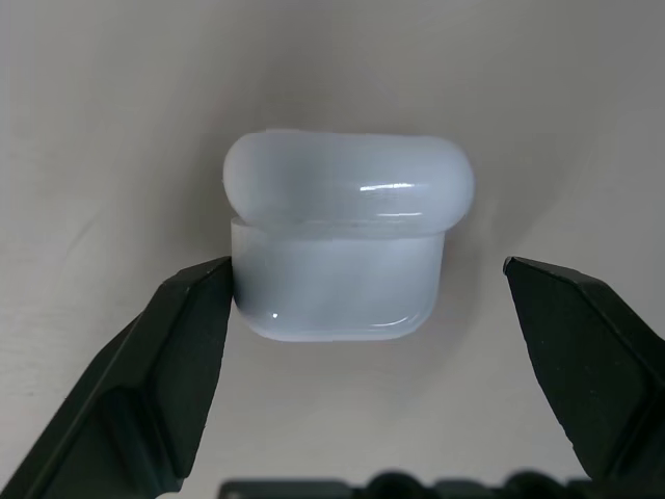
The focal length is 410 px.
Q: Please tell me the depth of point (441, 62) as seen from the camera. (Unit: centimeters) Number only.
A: 9.1
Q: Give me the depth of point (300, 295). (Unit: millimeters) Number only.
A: 90
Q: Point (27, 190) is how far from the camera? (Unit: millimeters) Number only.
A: 89
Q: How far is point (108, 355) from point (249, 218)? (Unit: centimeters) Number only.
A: 3.4
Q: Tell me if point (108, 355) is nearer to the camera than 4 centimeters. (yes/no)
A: No.
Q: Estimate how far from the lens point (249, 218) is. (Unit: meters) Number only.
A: 0.081
